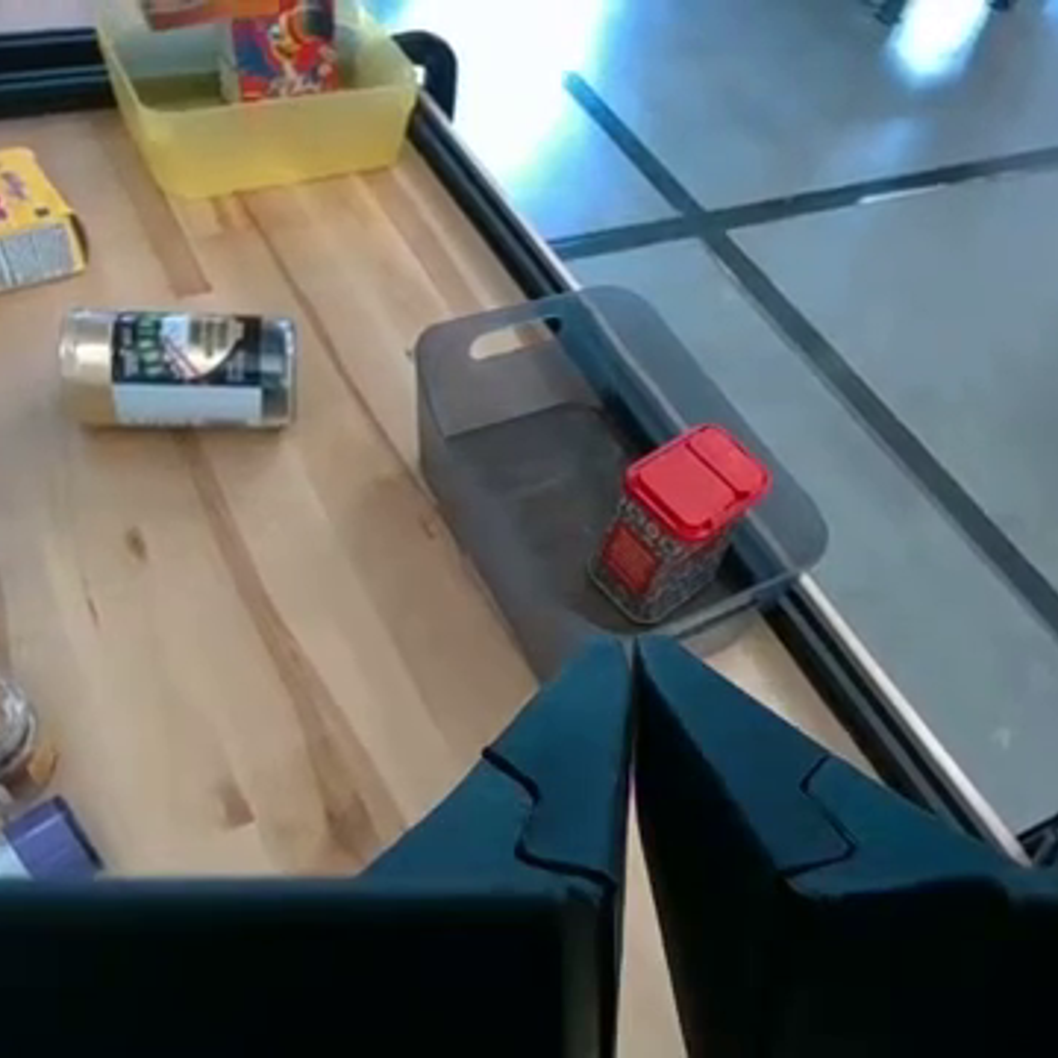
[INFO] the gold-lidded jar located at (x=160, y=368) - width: 6 cm.
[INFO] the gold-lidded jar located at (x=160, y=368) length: 11 cm.
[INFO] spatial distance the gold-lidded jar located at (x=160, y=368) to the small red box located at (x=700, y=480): 27 cm.
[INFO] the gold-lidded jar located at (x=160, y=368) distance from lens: 47 cm.
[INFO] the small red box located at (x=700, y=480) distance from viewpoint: 45 cm.
